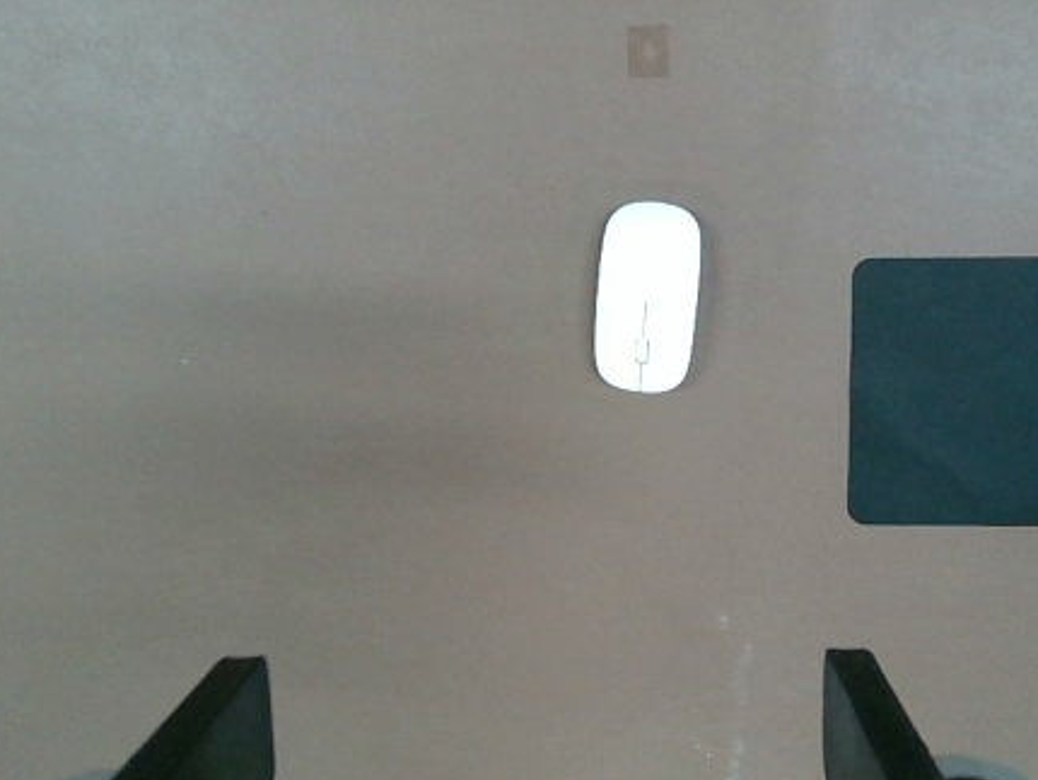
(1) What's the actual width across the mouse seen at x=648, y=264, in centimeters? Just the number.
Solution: 5.8
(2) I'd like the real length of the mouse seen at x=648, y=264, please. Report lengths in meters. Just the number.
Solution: 0.113
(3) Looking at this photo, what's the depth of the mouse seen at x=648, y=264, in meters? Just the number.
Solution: 0.548
